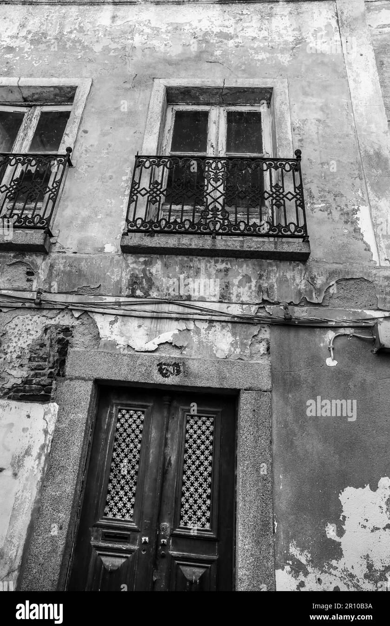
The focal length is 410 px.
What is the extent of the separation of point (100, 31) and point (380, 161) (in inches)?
159

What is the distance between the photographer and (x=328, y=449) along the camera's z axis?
11.1 feet

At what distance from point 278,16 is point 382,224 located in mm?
3330

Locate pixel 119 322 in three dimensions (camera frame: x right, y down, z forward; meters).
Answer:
(-0.71, 0.09, 3.86)

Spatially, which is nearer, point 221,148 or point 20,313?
point 20,313

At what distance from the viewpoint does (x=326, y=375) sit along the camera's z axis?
142 inches

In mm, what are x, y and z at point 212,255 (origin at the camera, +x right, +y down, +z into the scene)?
(170, -570, 4039)

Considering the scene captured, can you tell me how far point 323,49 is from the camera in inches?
200

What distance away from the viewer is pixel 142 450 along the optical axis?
3.57 m

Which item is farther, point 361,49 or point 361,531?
point 361,49

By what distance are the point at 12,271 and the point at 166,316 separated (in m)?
1.66

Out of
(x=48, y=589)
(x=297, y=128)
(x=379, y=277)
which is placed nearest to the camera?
(x=48, y=589)

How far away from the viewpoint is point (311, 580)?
119 inches

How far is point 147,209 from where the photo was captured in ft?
14.1

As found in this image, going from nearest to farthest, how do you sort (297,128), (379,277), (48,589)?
1. (48,589)
2. (379,277)
3. (297,128)

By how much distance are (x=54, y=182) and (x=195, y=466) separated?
3.25 m

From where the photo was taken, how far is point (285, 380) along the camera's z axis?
3.61 metres

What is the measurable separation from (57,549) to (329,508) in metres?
2.12

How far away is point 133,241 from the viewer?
13.2 ft

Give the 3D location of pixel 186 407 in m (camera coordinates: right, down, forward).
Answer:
(-0.08, 0.86, 3.70)

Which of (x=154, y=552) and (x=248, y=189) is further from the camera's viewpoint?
(x=248, y=189)

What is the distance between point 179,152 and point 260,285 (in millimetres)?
2071

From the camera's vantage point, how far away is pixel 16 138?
509 centimetres
